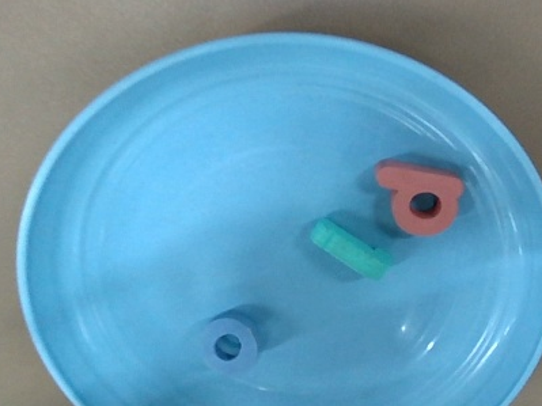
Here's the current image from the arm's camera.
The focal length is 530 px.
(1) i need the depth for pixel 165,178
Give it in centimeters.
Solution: 19.5 cm
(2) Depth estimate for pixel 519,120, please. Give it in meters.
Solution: 0.185 m
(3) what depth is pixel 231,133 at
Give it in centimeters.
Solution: 18.8 cm
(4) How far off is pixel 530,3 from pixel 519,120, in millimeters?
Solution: 40 mm
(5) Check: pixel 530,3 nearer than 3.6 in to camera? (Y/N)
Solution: N
